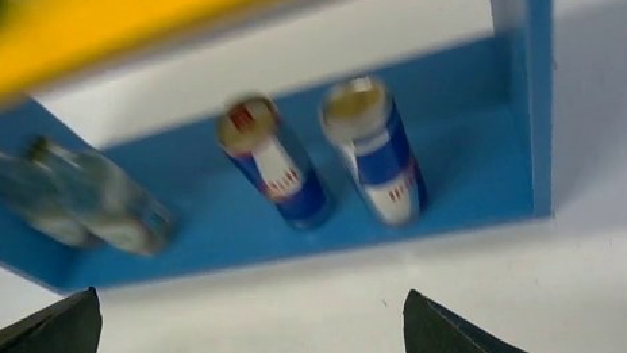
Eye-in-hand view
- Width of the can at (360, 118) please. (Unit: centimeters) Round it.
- Roughly 5 cm.
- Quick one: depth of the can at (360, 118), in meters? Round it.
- Roughly 0.35 m.
